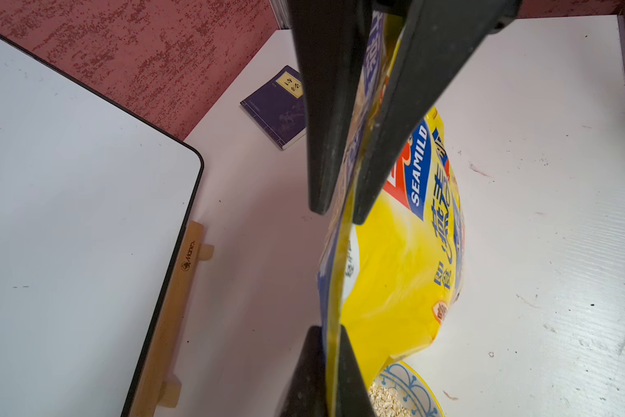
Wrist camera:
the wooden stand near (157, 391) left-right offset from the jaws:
Left by 16.4 cm.
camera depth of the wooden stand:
26.9 cm.
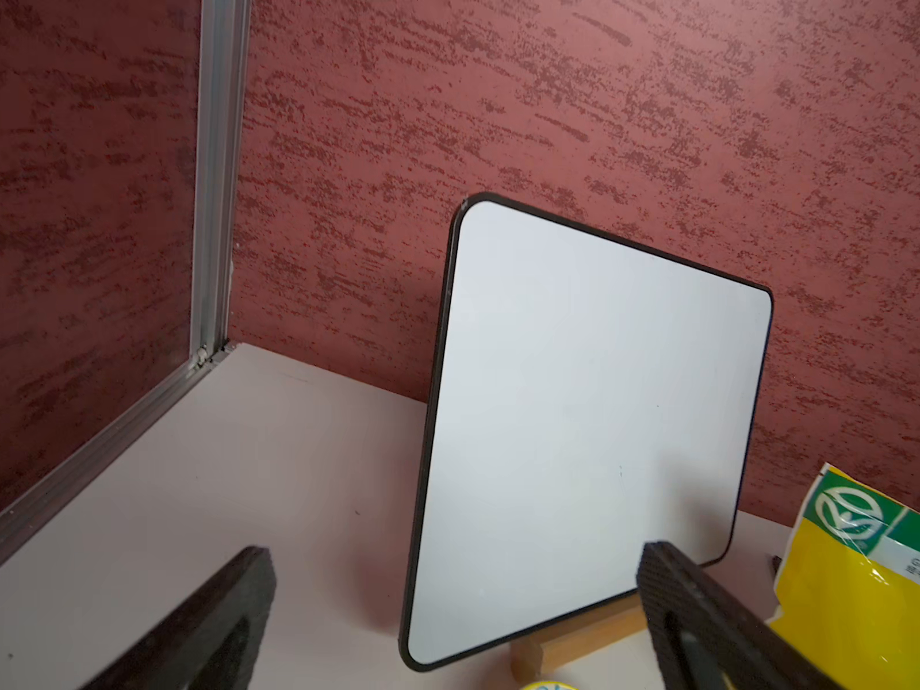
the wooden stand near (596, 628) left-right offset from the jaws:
Right by 11.6 cm.
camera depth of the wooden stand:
32.0 cm.
